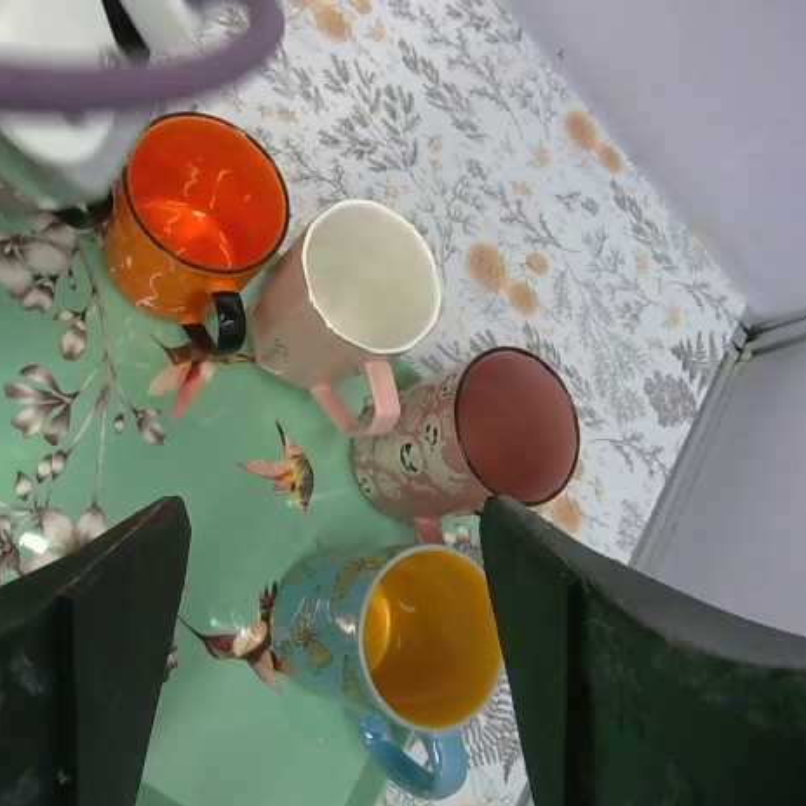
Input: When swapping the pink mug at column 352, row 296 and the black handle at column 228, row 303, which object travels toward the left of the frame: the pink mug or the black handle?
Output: the pink mug
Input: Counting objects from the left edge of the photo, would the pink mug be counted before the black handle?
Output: no
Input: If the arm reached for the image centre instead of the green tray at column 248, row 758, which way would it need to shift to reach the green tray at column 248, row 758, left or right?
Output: left
